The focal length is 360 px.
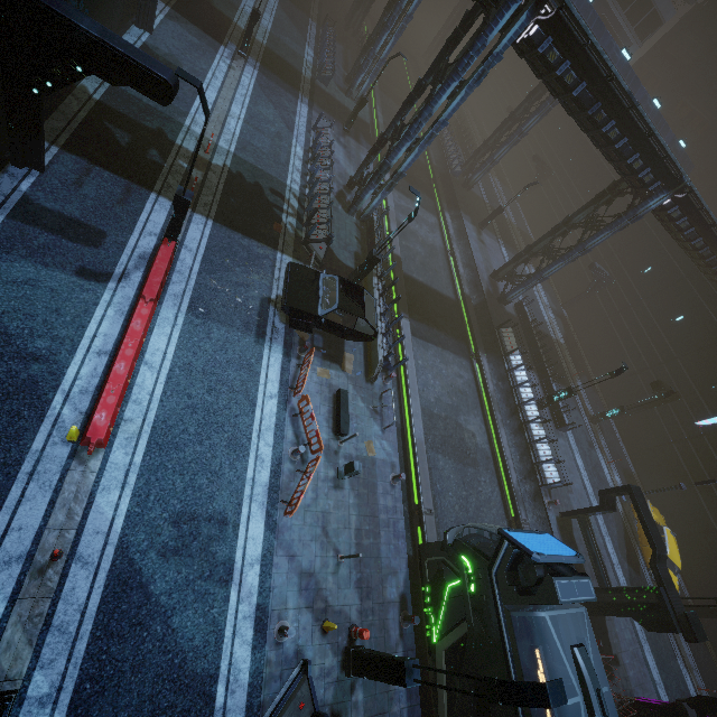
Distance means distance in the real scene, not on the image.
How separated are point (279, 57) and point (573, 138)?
36.0 meters

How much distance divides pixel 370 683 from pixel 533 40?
77.6 ft

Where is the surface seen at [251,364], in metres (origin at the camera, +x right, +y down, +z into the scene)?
(-3.73, 0.21, 12.48)

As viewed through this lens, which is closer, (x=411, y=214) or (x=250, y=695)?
(x=250, y=695)

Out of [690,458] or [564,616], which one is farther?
[690,458]

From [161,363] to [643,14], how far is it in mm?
68060

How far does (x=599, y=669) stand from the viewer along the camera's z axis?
15.6 m

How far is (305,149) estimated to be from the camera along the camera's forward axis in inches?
839

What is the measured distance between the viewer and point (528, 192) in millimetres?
45281

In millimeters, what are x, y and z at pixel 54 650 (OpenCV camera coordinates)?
(-5939, 5698, 7000)

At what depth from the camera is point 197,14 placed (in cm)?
2127

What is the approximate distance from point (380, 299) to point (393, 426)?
20.3ft

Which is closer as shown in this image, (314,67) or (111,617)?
(111,617)

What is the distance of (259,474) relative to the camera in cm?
1089

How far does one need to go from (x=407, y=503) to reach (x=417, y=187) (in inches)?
1070

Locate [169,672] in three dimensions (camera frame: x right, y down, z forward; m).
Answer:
(-4.10, 6.83, 7.79)

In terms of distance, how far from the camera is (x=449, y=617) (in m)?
11.1

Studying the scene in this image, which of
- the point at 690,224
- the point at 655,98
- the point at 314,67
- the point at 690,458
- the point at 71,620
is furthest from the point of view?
the point at 655,98

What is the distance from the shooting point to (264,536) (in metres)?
10.2

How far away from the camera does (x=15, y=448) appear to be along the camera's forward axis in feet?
26.2

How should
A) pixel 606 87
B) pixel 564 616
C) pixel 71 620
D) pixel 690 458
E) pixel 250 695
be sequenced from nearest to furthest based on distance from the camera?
pixel 71 620 < pixel 250 695 < pixel 564 616 < pixel 606 87 < pixel 690 458

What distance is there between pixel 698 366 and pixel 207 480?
1353 inches

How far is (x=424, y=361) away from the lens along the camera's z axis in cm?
2036
